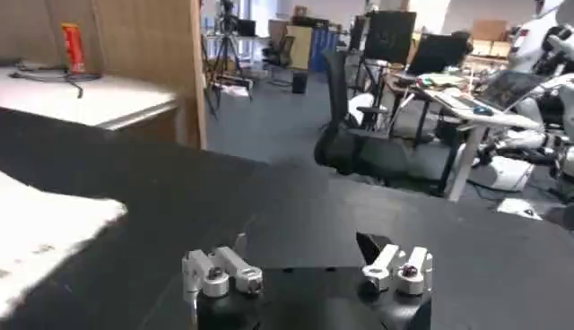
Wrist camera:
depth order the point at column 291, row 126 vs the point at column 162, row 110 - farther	The point at column 291, row 126.
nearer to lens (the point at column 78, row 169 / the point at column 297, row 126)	The point at column 78, row 169.
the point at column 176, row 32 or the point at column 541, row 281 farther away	The point at column 176, row 32.
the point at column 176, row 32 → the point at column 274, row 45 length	16.2 feet.
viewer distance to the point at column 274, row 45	19.6 feet.
